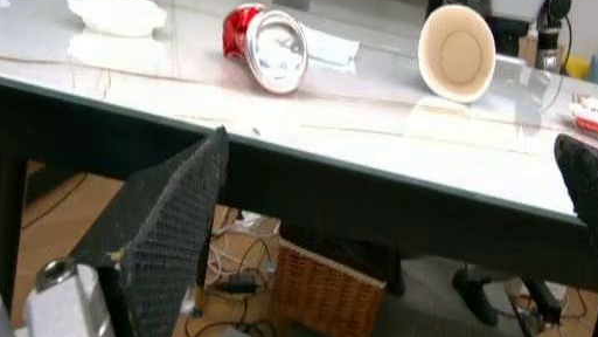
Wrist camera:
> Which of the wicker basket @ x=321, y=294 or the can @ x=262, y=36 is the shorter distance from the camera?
can
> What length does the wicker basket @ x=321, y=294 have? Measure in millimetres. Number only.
287
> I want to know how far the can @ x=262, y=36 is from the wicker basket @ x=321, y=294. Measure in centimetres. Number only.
82.0
